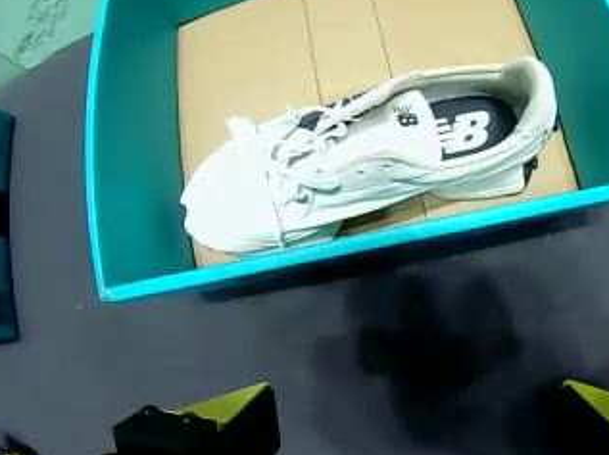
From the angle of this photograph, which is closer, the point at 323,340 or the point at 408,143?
the point at 408,143

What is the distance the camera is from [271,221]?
28.2cm

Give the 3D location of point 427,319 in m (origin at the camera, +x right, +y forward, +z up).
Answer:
(0.100, 0.321, -0.077)

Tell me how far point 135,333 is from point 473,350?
1.077ft

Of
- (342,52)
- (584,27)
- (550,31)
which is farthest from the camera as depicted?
(342,52)

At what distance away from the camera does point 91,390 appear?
0.40 meters

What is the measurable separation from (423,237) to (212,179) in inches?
6.84

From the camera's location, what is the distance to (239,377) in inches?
14.02

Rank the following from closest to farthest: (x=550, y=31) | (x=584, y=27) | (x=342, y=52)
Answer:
1. (x=584, y=27)
2. (x=550, y=31)
3. (x=342, y=52)

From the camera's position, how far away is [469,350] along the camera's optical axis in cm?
31.0

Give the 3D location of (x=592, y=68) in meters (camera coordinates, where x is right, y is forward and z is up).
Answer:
(0.199, 0.224, 0.122)

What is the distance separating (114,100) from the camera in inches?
11.03

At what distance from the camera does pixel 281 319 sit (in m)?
0.35

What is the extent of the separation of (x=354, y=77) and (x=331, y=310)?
0.676 feet

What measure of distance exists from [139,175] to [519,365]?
0.35 m

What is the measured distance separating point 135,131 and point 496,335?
0.34 meters

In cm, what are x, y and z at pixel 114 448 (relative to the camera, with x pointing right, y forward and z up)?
(-24.0, 38.9, -24.3)

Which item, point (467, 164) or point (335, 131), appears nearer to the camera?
point (467, 164)

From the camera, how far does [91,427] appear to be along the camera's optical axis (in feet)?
1.30

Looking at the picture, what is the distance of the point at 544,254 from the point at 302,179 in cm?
21.7

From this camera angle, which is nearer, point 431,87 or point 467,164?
point 467,164

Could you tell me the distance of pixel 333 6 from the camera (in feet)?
1.19

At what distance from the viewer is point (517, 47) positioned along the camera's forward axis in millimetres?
318
